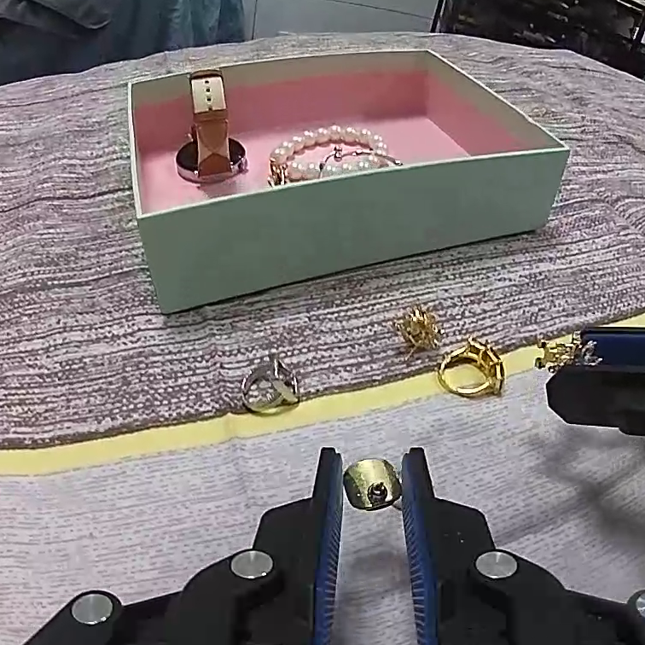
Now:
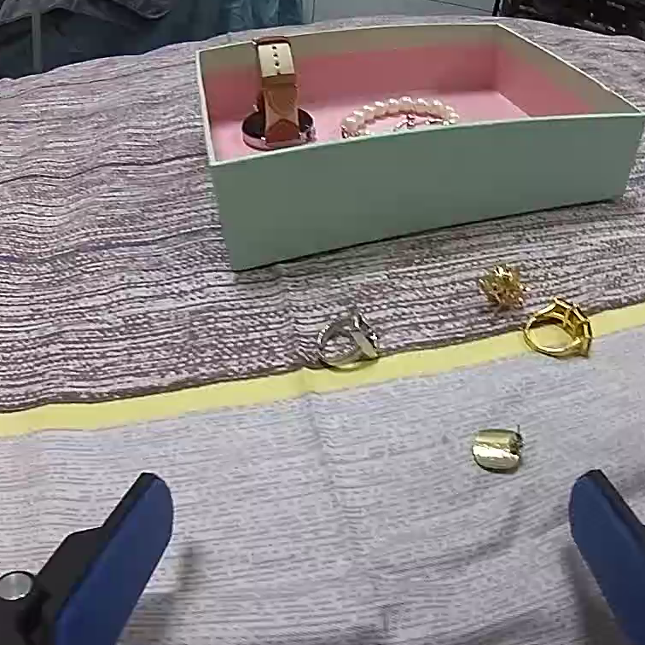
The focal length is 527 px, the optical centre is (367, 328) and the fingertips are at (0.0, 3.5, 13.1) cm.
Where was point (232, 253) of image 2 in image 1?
[160, 297]
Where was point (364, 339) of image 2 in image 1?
[284, 384]
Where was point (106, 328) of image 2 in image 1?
[44, 373]
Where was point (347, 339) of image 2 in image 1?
[269, 384]
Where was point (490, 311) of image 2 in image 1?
[406, 352]
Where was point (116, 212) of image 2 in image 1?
[51, 250]
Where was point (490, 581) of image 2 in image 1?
[402, 614]
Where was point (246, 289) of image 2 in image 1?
[175, 333]
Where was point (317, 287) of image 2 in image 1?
[242, 330]
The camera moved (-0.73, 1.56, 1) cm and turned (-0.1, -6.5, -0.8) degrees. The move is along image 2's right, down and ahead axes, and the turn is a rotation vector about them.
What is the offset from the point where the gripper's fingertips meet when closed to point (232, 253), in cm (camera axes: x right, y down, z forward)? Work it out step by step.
Match in image 1: (160, 297)
Lens distortion: small
Corrected for the turn = (160, 297) rotated by (0.1, 6.5, 0.8) degrees = (227, 295)
Parallax in y = 295 - 253 = 42 px
Pixels from centre = 295 - 328 = -33 px
Depth = (focal length * move down - pixels from centre * move ahead) / parallax = (527 * 1.56 - (-33) * 1) / 42 = (822.12 - (-33)) / 42 = 855.12 / 42 = 20.4 cm
Right of the camera ~ -5.4 cm
Down from the camera ~ -3.0 cm
Offset = (right, down, depth) - fingertips = (-5.4, -3.0, 20.4) - (0.0, 3.5, 13.1) = (-5.4, -6.5, 7.3) cm
Would the fingertips close on that exact spot? no
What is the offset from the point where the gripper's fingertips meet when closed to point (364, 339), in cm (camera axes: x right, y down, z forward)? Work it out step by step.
Match in image 1: (284, 384)
Lens distortion: small
Corrected for the turn = (284, 384) rotated by (0.1, 6.5, 0.8) degrees = (344, 382)
Parallax in y = 382 - 339 = 43 px
Pixels from centre = 382 - 328 = 54 px
Depth = (focal length * move down - pixels from centre * move ahead) / parallax = (527 * 1.56 - 54 * 1) / 43 = (822.12 - 54) / 43 = 768.12 / 43 = 17.9 cm
Right of the camera = (x - centre x) * depth / focal length = (364 - 367) * 17.9 / 527 = -0.1 cm
Down from the camera = (y - centre y) * depth / focal length = (339 - 328) * 17.9 / 527 = 0.4 cm
Offset = (right, down, depth) - fingertips = (-0.1, 0.4, 17.9) - (0.0, 3.5, 13.1) = (-0.1, -3.1, 4.8) cm
Would the fingertips close on that exact spot? no
